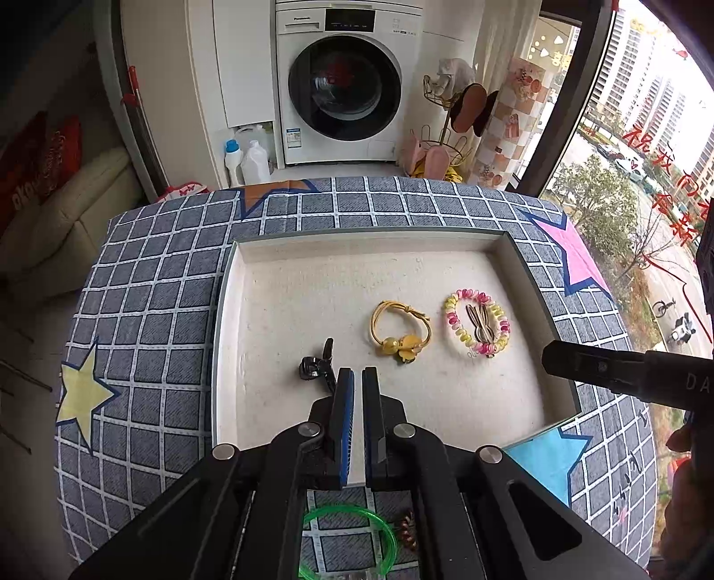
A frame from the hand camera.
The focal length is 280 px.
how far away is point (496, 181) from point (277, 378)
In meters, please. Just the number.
1.063
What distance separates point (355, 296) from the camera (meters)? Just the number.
0.248
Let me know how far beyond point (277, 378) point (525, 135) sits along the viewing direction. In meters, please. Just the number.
0.502
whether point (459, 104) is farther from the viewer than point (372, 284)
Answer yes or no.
yes
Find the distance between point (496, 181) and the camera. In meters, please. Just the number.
0.900
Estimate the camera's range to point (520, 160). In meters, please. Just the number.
0.819
